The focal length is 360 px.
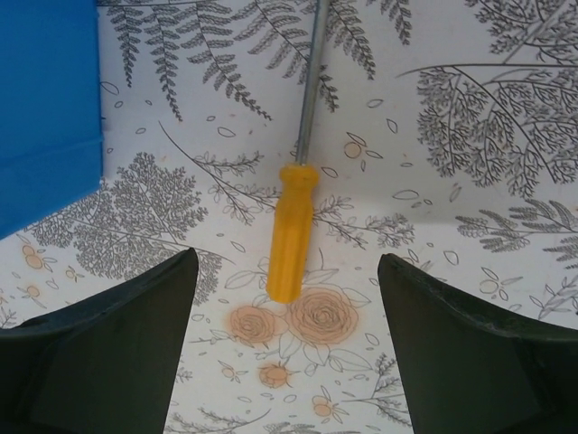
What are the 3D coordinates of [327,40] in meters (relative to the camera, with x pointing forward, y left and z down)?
(0.142, -0.015, -0.070)

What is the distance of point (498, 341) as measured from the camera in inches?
2.46

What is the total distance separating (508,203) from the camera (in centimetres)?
15.3

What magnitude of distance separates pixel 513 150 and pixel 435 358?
10.0 centimetres

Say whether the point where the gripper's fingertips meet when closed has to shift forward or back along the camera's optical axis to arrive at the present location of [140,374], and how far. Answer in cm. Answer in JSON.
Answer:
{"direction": "back", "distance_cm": 5.5}

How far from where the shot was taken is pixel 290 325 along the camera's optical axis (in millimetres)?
199

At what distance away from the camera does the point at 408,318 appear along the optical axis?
0.111 meters

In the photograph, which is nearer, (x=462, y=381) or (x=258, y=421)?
(x=462, y=381)

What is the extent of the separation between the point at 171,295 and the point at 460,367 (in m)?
0.087

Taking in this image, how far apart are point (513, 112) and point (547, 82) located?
0.048ft

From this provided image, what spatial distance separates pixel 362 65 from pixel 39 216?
14.5 centimetres

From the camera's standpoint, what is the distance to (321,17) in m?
0.137

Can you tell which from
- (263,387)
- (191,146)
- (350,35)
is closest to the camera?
(350,35)

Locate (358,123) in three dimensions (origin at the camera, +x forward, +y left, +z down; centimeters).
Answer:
(15.2, -2.9, -3.9)

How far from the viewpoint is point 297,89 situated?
0.496 ft

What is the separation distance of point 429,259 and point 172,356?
0.121m

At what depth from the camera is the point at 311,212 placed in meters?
0.162

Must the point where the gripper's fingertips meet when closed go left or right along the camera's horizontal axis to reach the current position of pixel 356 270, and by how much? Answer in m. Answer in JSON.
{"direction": "right", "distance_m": 0.035}

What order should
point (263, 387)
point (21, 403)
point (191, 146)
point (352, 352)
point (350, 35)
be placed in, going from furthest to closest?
point (263, 387) → point (352, 352) → point (191, 146) → point (350, 35) → point (21, 403)

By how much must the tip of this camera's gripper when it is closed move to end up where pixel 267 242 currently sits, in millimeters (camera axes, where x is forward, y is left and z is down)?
(33, 10, -5)

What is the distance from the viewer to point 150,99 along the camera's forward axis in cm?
16.5

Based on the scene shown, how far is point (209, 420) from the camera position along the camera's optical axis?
24.4 centimetres

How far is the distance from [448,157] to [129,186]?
15.5cm

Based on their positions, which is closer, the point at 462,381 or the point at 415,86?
the point at 462,381

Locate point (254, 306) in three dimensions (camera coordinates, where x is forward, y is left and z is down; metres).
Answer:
(0.199, 0.021, 0.051)

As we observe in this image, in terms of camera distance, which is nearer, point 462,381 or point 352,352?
point 462,381

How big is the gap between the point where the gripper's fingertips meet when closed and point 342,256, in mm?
39
